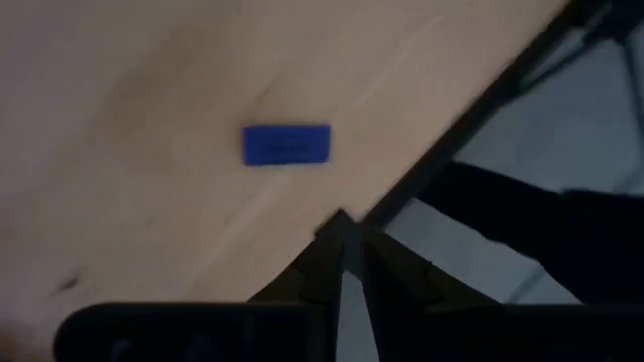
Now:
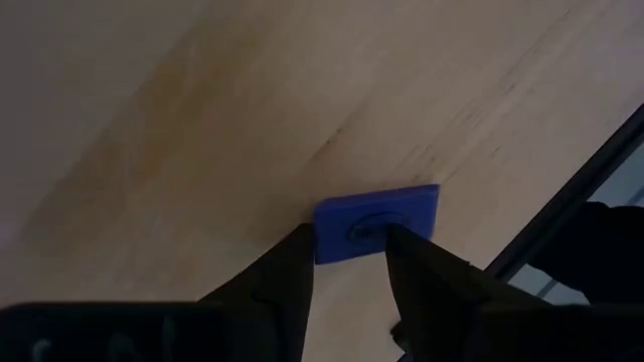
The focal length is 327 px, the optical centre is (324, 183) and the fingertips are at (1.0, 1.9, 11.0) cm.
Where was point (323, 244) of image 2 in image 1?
[250, 152]
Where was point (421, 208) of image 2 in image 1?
[319, 139]
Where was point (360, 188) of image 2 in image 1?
[277, 121]
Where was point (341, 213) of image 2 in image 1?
[264, 135]
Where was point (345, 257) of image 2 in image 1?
[266, 163]
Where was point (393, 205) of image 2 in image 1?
[300, 134]
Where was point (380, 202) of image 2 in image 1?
[290, 132]
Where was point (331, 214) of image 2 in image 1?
[257, 135]
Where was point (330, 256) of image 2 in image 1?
[255, 160]
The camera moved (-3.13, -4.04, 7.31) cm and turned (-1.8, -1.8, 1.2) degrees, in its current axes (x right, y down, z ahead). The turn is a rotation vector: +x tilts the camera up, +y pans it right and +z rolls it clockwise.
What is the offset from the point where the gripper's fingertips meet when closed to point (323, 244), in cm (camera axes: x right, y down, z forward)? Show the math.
In image 1: (250, 152)
Lens distortion: small
With the camera's turn undone = (250, 152) rotated by (1.8, 1.8, -1.2) degrees = (260, 143)
Disparity in y = 143 - 244 = -101 px
Pixels from centre = 143 - 183 = -40 px
Depth = (focal length * move down - pixels from centre * move ahead) / disparity = (327 * (-4.04) - (-40) * 7.31) / (-101) = (-1321.08 - (-292.4)) / (-101) = -1028.68 / (-101) = 10.2 cm
Right of the camera = (x - centre x) * depth / focal length = (323 - 324) * 10.2 / 327 = 0.0 cm
Down from the camera = (y - centre y) * depth / focal length = (244 - 183) * 10.2 / 327 = 1.9 cm
From the fingertips = (right, down, depth) - fingertips = (0.0, 1.9, 10.2) - (1.0, 1.9, 11.0) = (-1.0, 0.0, -0.8) cm
Is that point where the fingertips would close? yes
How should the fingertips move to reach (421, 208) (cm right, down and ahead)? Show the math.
In image 1: (319, 139)
Lens distortion: small
With the camera's turn undone = (319, 139) rotated by (1.8, 1.8, -1.2) degrees = (328, 129)
Disparity in x = 328 - 421 = -93 px
Pixels from centre = 328 - 324 = 4 px
Depth = (focal length * move right - pixels from centre * move ahead) / disparity = (327 * (-3.13) - 4 * 7.31) / (-93) = (-1023.51 - 29.24) / (-93) = -1052.75 / (-93) = 11.3 cm
Right of the camera = (x - centre x) * depth / focal length = (421 - 324) * 11.3 / 327 = 3.4 cm
Down from the camera = (y - centre y) * depth / focal length = (208 - 183) * 11.3 / 327 = 0.9 cm
From the fingertips = (right, down, depth) - fingertips = (3.4, 0.9, 11.3) - (1.0, 1.9, 11.0) = (2.4, -1.0, 0.3) cm
Is that point where the fingertips would close? maybe
